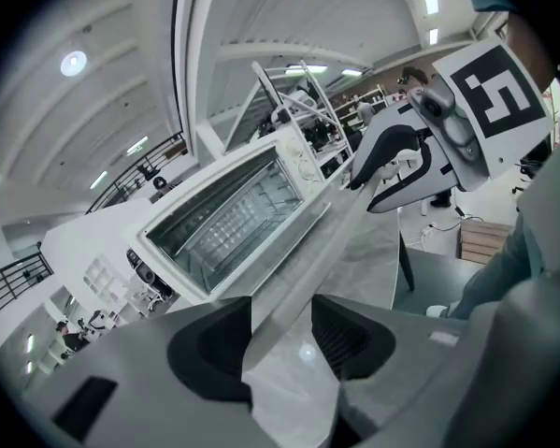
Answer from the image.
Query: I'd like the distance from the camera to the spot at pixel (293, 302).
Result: Close to 9.1 cm.
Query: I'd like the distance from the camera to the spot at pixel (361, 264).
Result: Close to 22.6 cm.
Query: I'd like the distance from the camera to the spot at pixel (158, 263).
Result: Close to 17.9 cm.
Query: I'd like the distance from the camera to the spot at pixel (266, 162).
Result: Close to 32.0 cm.
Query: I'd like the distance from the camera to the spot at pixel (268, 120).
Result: Close to 122.1 cm.
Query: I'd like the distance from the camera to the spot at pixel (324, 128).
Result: Close to 141.1 cm.
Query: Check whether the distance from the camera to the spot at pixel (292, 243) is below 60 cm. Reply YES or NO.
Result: YES
